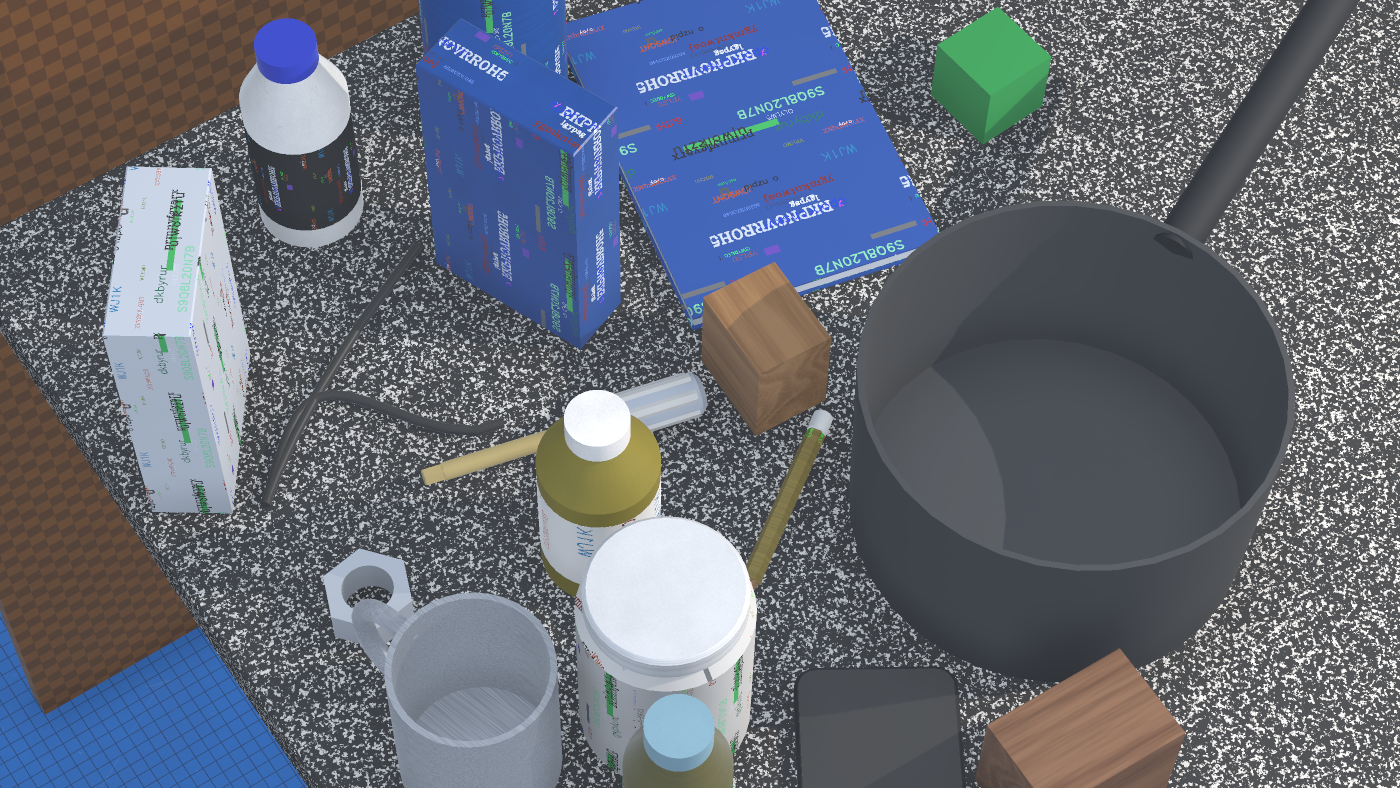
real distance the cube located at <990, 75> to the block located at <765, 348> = 0.7 ft
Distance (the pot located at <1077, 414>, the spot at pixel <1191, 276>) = 0.3 ft
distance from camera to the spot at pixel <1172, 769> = 4.5 ft
